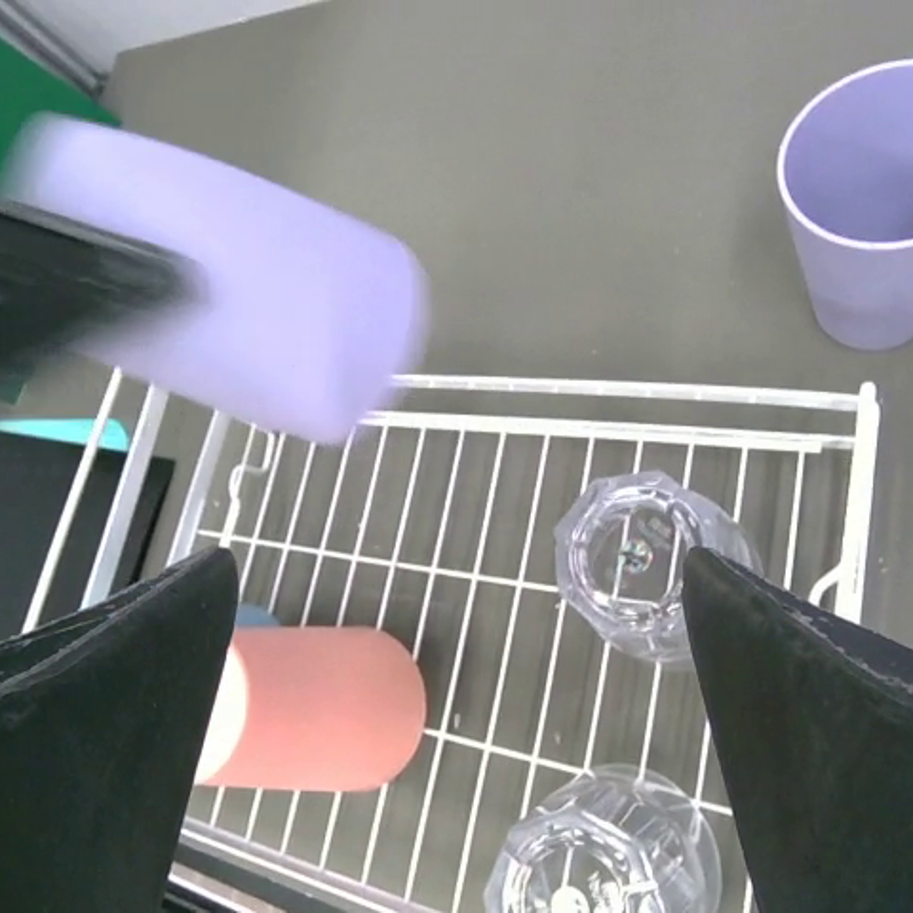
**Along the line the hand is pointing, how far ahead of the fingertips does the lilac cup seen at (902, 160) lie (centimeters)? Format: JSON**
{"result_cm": 24.7}

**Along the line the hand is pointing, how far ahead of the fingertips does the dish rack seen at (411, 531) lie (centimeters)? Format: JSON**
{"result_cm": 19.5}

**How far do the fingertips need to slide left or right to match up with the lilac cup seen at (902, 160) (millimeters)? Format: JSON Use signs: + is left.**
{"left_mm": -202}

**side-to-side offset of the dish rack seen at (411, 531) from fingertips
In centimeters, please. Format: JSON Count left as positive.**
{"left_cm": 3.8}

